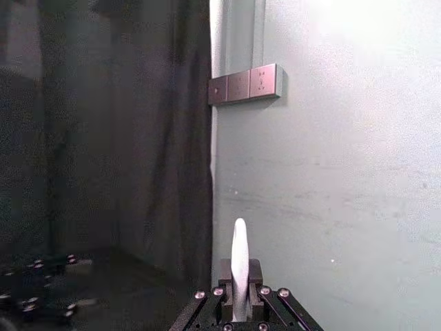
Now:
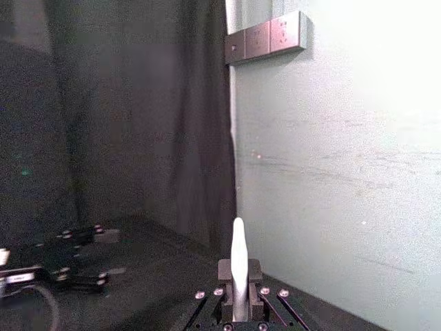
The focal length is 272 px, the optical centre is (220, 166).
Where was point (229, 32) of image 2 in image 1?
[213, 76]
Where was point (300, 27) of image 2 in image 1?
[276, 78]
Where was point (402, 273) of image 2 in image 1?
[367, 311]
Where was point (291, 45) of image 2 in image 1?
[268, 93]
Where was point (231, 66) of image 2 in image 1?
[214, 107]
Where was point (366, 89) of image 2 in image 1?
[334, 136]
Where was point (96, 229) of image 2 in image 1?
[69, 259]
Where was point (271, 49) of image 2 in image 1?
[250, 95]
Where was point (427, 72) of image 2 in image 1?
[383, 126]
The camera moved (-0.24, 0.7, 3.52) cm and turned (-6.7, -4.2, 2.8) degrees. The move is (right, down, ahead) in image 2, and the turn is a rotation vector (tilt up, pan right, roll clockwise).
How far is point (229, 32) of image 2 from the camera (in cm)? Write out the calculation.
Match in image 1: (213, 76)
Lens distortion: small
Corrected for the turn = (213, 76) rotated by (6.7, 4.2, -2.8) degrees = (228, 39)
Disparity in y = 39 − 32 = 7 px, too small to triangulate
Depth by eye ≈ 86.7 cm
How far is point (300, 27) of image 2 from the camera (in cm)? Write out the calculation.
Match in image 1: (276, 78)
Lens distortion: small
Corrected for the turn = (276, 78) rotated by (6.7, 4.2, -2.8) degrees = (295, 36)
Disparity in y = 36 − 27 = 9 px, too small to triangulate
Depth by eye ≈ 68.6 cm
